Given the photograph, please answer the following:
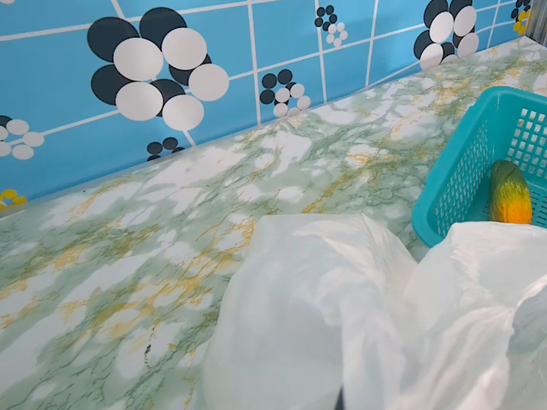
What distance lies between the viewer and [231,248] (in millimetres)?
480

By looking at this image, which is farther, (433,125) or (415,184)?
(433,125)

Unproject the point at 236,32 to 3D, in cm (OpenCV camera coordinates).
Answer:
(-4.9, -22.8, 54.8)

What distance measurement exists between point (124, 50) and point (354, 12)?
326 mm

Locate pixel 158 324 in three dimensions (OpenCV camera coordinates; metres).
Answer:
(-0.105, 0.107, 0.439)

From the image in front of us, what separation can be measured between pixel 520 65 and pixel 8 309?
2.603 feet

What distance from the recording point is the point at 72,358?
43.5 centimetres

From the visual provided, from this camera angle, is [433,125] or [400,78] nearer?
[433,125]

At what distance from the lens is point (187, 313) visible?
440 millimetres

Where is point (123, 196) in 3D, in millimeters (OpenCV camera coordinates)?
(-185, -16, 566)

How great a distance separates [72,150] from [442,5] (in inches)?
23.96

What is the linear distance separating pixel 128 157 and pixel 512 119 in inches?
20.98

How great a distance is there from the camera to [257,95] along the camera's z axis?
2.029 feet

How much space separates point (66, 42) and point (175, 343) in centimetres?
34.4

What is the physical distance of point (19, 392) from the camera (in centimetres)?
42.7

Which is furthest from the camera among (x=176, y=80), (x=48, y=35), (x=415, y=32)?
(x=415, y=32)

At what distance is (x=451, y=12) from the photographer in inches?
24.63

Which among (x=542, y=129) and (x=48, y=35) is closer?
(x=542, y=129)

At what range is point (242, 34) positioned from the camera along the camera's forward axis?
551 millimetres

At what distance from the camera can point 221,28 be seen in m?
0.539

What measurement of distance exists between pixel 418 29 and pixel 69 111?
21.15 inches

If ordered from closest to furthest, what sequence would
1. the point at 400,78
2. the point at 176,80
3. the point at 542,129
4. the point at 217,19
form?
the point at 542,129 < the point at 217,19 < the point at 176,80 < the point at 400,78

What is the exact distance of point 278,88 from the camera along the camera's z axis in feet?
2.036
